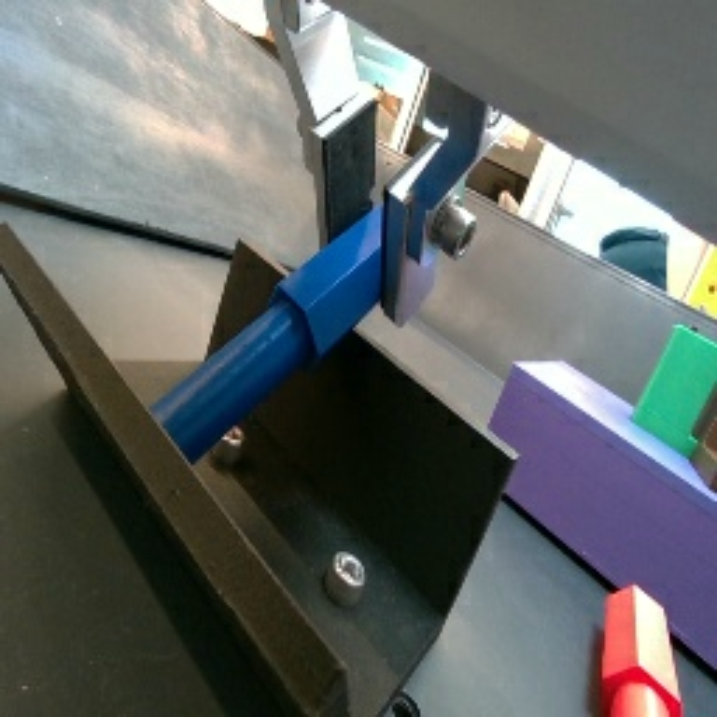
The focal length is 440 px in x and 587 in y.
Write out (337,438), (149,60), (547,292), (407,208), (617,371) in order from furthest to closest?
(547,292), (617,371), (149,60), (337,438), (407,208)

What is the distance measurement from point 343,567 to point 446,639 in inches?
1.66

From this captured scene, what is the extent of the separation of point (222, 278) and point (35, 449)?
0.701ft

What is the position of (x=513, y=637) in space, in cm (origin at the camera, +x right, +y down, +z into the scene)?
(5.6, 7.2, 14.9)

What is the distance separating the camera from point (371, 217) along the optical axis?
0.145 m

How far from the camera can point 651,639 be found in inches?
5.67

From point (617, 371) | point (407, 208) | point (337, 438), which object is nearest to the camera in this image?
point (407, 208)

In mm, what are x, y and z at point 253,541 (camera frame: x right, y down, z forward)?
(-26, 36, 115)

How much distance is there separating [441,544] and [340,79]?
0.109 m

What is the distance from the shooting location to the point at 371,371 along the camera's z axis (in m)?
0.140

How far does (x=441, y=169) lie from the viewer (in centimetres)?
11.3

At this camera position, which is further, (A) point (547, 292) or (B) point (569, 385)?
(A) point (547, 292)

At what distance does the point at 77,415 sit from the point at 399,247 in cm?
10.4

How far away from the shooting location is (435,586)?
0.129m

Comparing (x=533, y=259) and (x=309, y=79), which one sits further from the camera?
(x=533, y=259)

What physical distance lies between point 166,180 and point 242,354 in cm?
25.4

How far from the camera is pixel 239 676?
92 mm

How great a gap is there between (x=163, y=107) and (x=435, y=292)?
0.359 meters

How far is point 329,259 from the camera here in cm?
13.3

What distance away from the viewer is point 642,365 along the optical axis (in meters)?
0.465

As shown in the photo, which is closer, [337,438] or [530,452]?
[337,438]

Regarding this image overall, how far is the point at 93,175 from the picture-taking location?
27.5cm

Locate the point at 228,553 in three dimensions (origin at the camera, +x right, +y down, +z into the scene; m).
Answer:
(-0.018, 0.021, 0.064)
